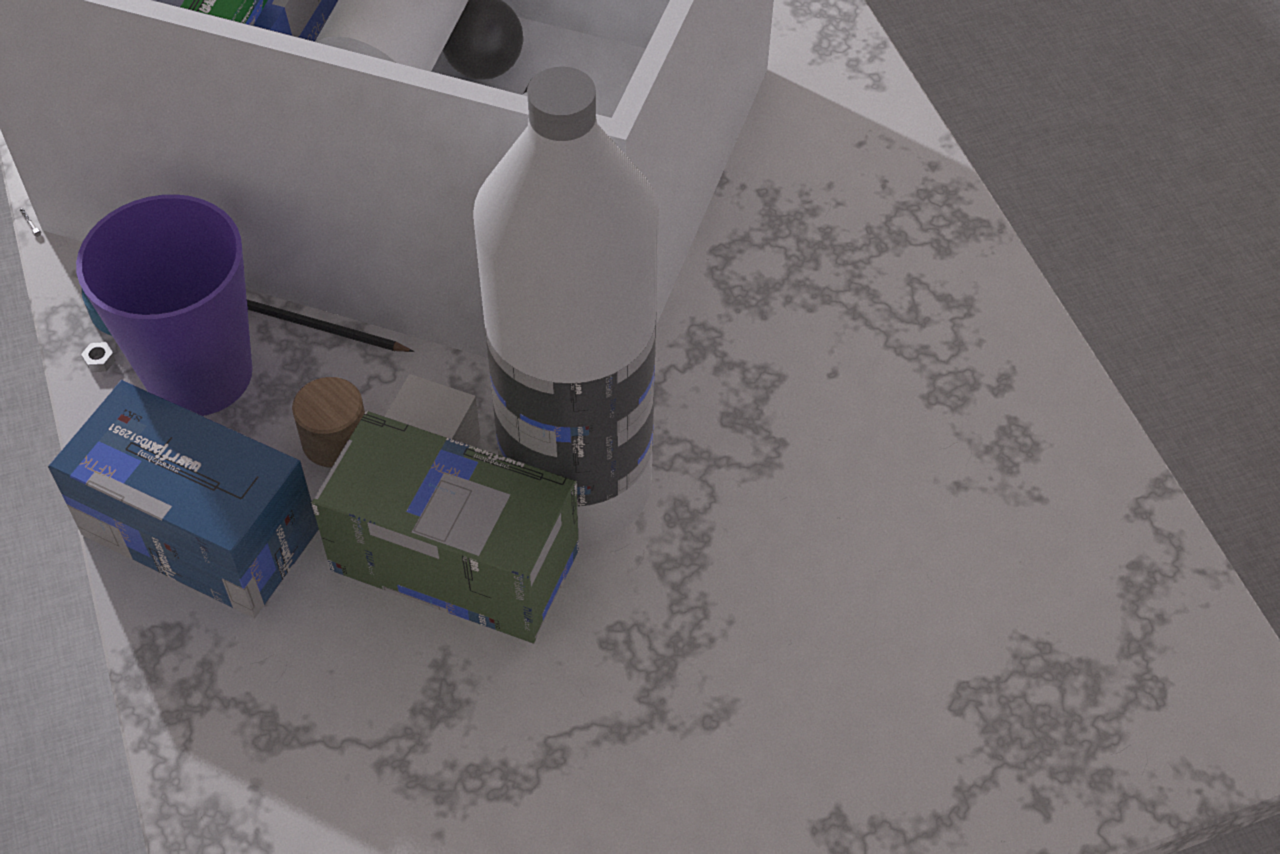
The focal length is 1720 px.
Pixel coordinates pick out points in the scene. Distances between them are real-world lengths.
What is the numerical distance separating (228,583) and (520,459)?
171 millimetres

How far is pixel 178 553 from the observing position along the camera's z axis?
3.050 feet

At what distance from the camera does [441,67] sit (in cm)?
119.7

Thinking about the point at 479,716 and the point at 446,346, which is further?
the point at 446,346

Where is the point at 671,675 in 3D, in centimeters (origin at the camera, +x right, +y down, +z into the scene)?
(1.7, 13.5, 93.4)

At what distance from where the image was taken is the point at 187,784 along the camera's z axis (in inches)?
35.28

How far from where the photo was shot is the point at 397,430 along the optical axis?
93.6cm

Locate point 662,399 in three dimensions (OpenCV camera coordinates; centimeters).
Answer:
(1.4, -1.7, 104.0)

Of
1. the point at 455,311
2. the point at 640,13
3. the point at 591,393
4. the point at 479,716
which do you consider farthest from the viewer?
the point at 640,13

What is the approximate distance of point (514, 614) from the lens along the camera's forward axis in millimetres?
924

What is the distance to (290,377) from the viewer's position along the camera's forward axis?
1047 millimetres

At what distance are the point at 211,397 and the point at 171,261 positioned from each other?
8.4cm

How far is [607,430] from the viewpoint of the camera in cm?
89.6

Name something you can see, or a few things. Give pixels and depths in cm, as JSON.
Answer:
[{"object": "pencil", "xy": [326, 326], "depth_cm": 106.1}, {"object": "ball", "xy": [485, 40], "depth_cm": 114.8}]

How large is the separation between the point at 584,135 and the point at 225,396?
363 mm

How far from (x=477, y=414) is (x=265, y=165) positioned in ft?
0.610

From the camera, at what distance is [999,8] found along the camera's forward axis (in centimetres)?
262.3

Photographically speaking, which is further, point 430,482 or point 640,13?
point 640,13
